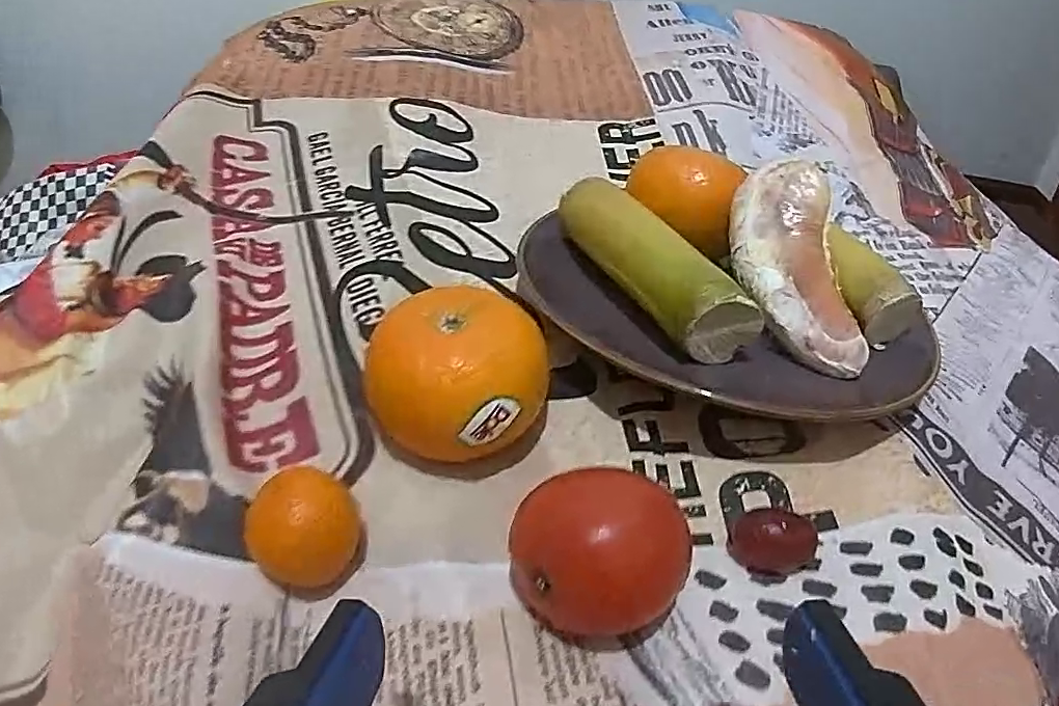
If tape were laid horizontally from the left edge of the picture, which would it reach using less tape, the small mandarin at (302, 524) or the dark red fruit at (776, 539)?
The small mandarin.
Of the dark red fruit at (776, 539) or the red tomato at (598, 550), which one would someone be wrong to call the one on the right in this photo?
The red tomato.
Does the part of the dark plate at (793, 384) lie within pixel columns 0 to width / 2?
No.
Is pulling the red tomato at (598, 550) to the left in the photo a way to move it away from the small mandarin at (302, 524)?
No.
